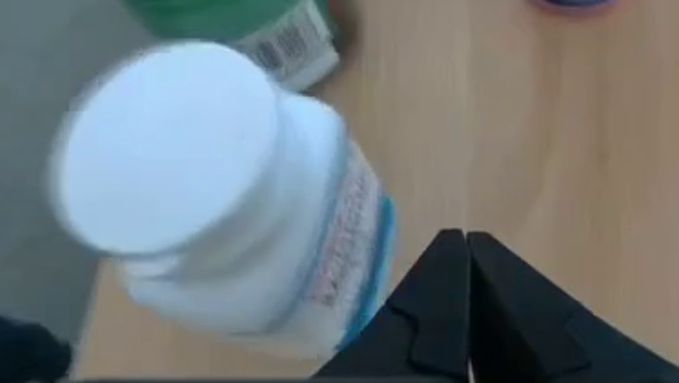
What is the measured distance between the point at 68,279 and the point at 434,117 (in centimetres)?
126.5

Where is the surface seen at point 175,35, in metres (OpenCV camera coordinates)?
(-0.044, -0.042, 0.163)

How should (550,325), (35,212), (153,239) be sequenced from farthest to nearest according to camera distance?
(35,212)
(153,239)
(550,325)

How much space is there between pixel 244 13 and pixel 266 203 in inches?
3.00

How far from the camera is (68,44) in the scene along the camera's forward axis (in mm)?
1579

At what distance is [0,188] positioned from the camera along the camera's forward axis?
1440 mm

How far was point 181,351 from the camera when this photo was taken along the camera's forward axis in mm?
176

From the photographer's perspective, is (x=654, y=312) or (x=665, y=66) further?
(x=665, y=66)

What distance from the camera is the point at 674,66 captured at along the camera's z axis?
0.532ft

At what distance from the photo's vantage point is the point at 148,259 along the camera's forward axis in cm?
9.6

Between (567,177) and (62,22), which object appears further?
(62,22)

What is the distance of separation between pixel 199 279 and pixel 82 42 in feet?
5.389

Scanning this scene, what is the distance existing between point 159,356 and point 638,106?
0.156 meters

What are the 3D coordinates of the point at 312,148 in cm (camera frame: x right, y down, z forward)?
(-0.5, -0.8, 11.1)

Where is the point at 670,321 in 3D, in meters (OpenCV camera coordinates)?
(0.082, 0.032, 0.138)

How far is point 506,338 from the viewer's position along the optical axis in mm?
73

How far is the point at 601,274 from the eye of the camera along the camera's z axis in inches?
5.81

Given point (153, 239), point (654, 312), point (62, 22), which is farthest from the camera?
point (62, 22)

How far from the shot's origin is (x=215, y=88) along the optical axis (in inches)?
4.00

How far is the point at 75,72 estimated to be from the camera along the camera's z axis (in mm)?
1531

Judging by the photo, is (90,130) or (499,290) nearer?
(499,290)

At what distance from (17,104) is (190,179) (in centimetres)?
164.3

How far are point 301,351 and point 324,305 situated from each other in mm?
18
